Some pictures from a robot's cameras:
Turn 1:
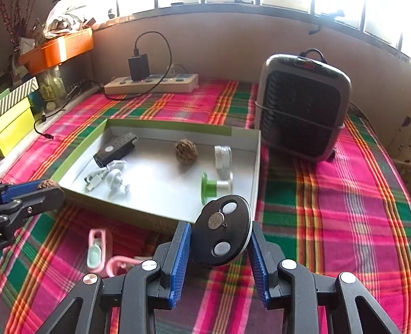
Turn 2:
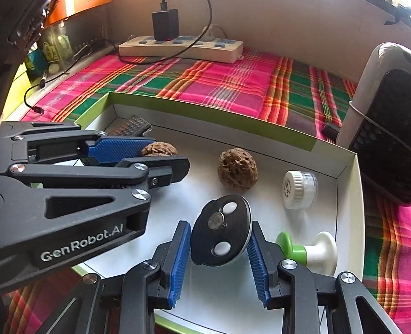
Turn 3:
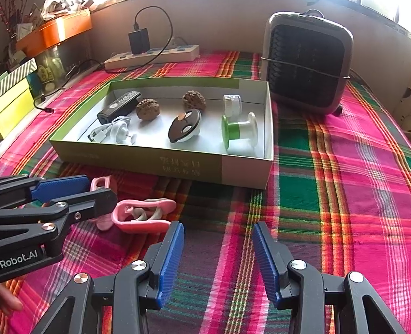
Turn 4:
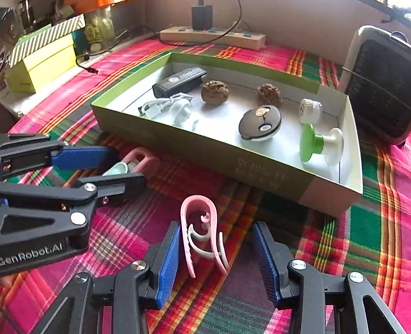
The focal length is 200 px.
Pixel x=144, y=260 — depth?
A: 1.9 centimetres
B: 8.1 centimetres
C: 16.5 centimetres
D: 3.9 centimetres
B
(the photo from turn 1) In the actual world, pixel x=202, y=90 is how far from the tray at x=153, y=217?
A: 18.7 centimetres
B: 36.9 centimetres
B
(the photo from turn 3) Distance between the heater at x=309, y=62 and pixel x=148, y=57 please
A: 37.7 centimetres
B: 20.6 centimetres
A
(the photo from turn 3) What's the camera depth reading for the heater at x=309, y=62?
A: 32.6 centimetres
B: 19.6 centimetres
B
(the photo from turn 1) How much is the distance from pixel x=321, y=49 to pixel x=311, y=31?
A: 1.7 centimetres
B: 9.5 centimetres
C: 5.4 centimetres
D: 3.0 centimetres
C
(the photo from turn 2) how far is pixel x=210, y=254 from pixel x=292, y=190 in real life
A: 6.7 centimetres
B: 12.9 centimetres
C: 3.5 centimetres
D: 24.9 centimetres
A
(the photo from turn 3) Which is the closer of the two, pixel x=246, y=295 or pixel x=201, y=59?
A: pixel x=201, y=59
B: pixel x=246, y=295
B
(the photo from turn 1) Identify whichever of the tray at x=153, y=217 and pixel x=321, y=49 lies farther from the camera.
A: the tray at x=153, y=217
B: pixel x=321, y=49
B
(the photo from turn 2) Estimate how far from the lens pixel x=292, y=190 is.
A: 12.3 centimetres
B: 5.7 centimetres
A
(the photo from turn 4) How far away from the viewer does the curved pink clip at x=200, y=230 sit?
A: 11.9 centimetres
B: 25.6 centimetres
A
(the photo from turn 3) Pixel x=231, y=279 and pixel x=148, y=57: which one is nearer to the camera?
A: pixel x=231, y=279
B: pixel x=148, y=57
A
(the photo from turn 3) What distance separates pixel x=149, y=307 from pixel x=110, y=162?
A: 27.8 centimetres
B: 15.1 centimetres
B
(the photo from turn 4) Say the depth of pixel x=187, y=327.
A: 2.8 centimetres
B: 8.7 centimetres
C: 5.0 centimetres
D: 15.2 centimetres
B
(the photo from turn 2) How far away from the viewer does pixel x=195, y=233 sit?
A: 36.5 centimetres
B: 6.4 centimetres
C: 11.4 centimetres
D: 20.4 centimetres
C
